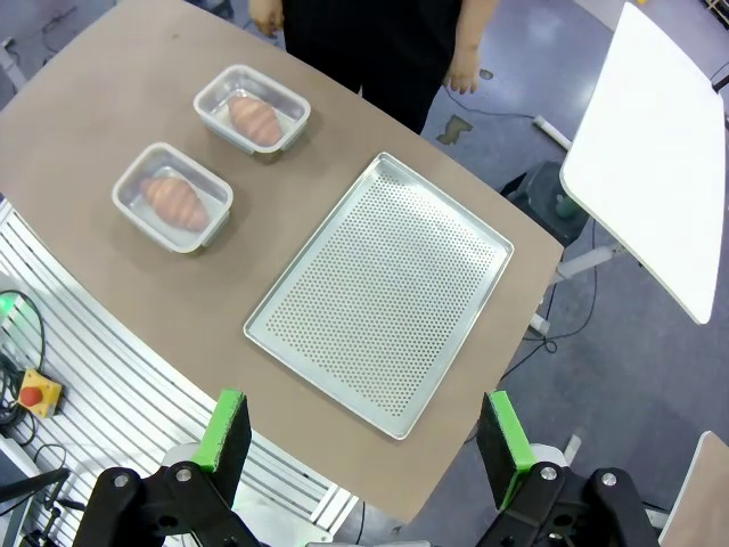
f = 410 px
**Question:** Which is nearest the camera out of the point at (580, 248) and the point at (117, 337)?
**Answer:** In this photo, of the point at (580, 248) and the point at (117, 337), the one closer to the camera is the point at (117, 337).

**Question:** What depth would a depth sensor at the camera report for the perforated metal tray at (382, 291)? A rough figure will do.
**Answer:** The perforated metal tray at (382, 291) lies at roughly 676 mm from the camera.

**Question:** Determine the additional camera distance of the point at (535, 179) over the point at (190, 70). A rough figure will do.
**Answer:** The extra depth of the point at (535, 179) over the point at (190, 70) is 649 mm.

